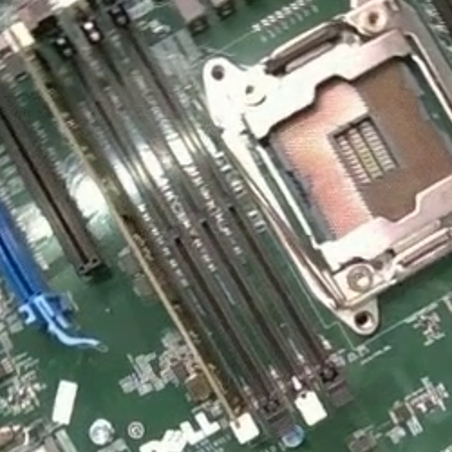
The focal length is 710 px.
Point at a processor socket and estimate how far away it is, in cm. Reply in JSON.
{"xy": [376, 169], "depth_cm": 23.3}
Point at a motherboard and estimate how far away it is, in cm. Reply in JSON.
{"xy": [147, 232], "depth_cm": 23.2}
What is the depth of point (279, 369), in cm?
23.0
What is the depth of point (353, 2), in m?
0.234
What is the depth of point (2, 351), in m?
0.235
